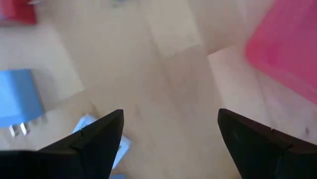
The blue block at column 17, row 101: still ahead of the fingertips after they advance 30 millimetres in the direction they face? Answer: Yes
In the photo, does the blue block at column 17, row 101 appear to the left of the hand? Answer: Yes
